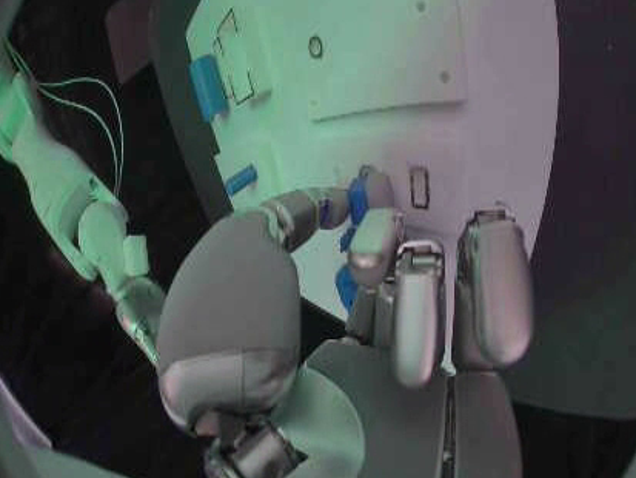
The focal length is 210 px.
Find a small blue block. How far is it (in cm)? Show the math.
Position in the image: (205, 74)
Opposite edges: (200, 58), (216, 115)
Span in the image = √((216 - 200)² + (115 - 58)²) = 59 px
True span ≈ 6.1 cm
Distance from the camera = focal length × true span / span in the image = 210 × 6.1 / 59 = 21.7 cm
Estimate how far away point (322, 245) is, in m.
0.230
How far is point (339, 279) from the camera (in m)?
0.218
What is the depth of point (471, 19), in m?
0.065
